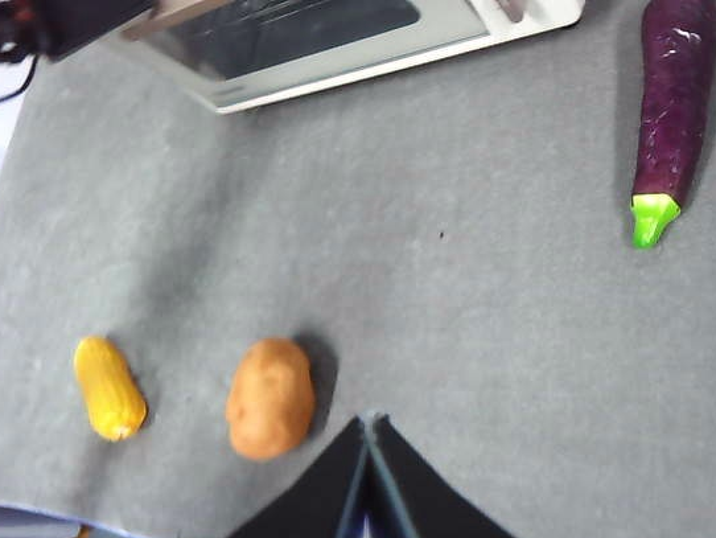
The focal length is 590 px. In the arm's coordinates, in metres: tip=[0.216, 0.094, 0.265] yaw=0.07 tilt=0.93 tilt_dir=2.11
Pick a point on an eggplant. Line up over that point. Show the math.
Eggplant: pixel (670, 107)
Where the gripper would land: (605, 528)
Error right in the image ≈ 0.078 m
Error up in the image ≈ 0.223 m
Image right, in the arm's axes = (cos(yaw), sin(yaw)) = (cos(0.07), sin(0.07)) = (0.998, 0.070)
Image up, in the arm's axes = (-sin(yaw), cos(yaw)) = (-0.070, 0.998)
Move = error right × image right + error up × image up = 0.078 × (0.998, 0.070) + 0.223 × (-0.070, 0.998) = (0.062, 0.228) m
Goal = tip + move = (0.216, 0.094) + (0.062, 0.228) = (0.278, 0.322) m
Length of the move = √(0.062² + 0.228²) = 0.236 m
Already lined up (within 0.02 m)? 0.236 ≥ 0.02, so no
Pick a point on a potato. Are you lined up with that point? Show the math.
Potato: pixel (268, 398)
Where the gripper would land: (605, 528)
Error right in the image ≈ -0.208 m
Error up in the image ≈ 0.090 m
Image right, in the arm's axes = (cos(yaw), sin(yaw)) = (cos(0.07), sin(0.07)) = (0.998, 0.070)
Image up, in the arm's axes = (-sin(yaw), cos(yaw)) = (-0.070, 0.998)
Move = error right × image right + error up × image up = -0.208 × (0.998, 0.070) + 0.090 × (-0.070, 0.998) = (-0.214, 0.075) m
Goal = tip + move = (0.216, 0.094) + (-0.214, 0.075) = (0.002, 0.169) m
Length of the move = √((-0.214)² + 0.075²) = 0.227 m
Lined up (within 0.02 m)? 0.227 ≥ 0.02, so no
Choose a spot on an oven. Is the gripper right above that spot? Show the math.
Oven: pixel (338, 32)
Where the gripper would land: (605, 528)
Error right in the image ≈ -0.126 m
Error up in the image ≈ 0.358 m
Image right, in the arm's axes = (cos(yaw), sin(yaw)) = (cos(0.07), sin(0.07)) = (0.998, 0.070)
Image up, in the arm's axes = (-sin(yaw), cos(yaw)) = (-0.070, 0.998)
Move = error right × image right + error up × image up = -0.126 × (0.998, 0.070) + 0.358 × (-0.070, 0.998) = (-0.151, 0.348) m
Goal = tip + move = (0.216, 0.094) + (-0.151, 0.348) = (0.065, 0.442) m
Length of the move = √((-0.151)² + 0.348²) = 0.379 m
Lined up (within 0.02 m)? 0.379 ≥ 0.02, so no
